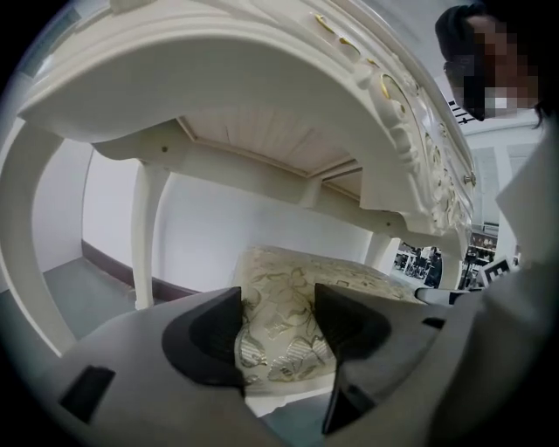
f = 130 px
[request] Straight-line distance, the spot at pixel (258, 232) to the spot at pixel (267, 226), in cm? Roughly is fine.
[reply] 4
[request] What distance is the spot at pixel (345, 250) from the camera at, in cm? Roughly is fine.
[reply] 55
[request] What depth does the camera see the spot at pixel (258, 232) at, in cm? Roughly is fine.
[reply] 45
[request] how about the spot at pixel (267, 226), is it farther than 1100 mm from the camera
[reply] no
